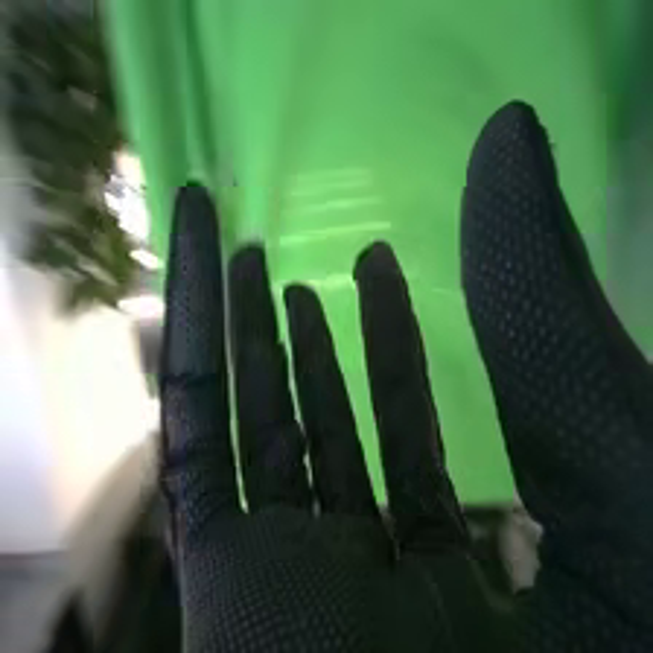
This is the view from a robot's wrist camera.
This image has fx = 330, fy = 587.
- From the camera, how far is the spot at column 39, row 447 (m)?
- roughly 2.52 metres
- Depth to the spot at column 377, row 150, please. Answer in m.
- roughly 1.11 metres
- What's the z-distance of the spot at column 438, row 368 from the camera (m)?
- roughly 1.24 metres
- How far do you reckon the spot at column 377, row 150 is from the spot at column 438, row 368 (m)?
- roughly 0.51 metres
